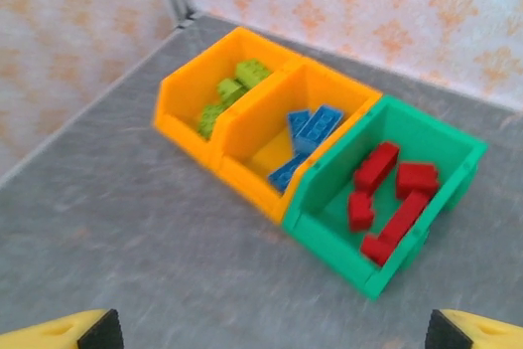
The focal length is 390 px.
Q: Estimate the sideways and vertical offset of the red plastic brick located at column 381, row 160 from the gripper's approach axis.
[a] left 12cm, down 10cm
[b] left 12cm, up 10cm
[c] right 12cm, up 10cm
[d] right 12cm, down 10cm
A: d
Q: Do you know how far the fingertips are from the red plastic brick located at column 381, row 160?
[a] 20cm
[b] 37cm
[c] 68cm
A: b
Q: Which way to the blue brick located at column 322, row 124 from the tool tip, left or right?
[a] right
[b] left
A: a
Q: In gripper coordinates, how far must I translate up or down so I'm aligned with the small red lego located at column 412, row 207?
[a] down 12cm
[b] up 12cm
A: a
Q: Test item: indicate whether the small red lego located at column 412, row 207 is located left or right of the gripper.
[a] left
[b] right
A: b
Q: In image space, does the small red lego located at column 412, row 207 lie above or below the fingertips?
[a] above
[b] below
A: a
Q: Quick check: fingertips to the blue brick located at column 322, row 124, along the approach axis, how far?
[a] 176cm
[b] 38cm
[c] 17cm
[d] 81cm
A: b
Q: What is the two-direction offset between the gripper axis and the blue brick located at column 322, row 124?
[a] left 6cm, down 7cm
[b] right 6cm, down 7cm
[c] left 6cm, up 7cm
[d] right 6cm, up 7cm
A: b
